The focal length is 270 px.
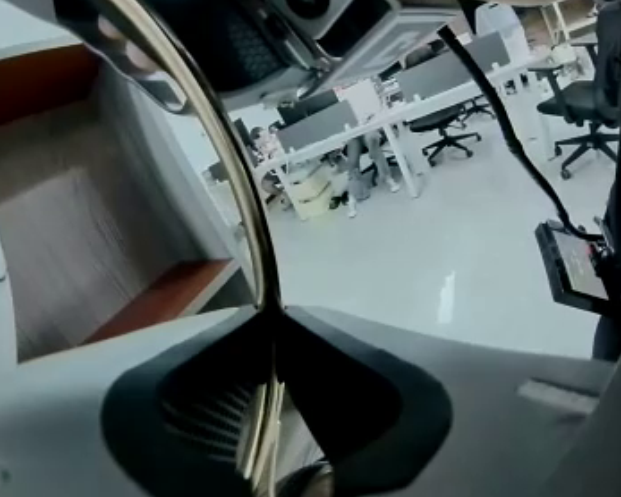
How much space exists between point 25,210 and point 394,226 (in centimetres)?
199.7

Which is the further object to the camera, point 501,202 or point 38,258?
point 501,202

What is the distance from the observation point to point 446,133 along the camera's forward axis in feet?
7.445

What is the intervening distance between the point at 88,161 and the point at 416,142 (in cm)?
288.1

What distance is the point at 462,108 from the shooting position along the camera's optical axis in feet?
6.565

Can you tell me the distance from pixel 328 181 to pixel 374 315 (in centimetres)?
172.7

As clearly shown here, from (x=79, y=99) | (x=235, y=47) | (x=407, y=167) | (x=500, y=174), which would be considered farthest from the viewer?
(x=407, y=167)

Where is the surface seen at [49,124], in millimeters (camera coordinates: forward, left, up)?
(215, 320, 135)

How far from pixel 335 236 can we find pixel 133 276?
1994 mm

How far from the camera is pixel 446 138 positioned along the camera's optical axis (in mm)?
2293

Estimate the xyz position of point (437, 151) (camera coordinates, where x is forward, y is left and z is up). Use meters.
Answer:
(2.359, -1.224, 0.864)

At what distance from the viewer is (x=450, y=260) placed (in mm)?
1460

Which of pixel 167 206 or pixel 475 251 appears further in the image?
pixel 475 251

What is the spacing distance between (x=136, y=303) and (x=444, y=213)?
1.878m

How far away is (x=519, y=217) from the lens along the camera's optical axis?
4.533 feet

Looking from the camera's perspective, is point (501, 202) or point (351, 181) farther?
point (351, 181)

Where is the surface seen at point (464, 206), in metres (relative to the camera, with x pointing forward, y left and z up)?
(1.715, -1.033, 0.240)

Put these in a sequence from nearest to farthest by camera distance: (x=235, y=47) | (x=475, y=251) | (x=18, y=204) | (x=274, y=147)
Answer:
(x=235, y=47) → (x=18, y=204) → (x=475, y=251) → (x=274, y=147)

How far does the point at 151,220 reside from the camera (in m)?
0.325

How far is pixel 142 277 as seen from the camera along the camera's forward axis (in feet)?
1.038

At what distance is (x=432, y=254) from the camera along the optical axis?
1.558 metres

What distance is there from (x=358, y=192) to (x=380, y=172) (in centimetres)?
27.7

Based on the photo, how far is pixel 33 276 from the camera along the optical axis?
0.213m
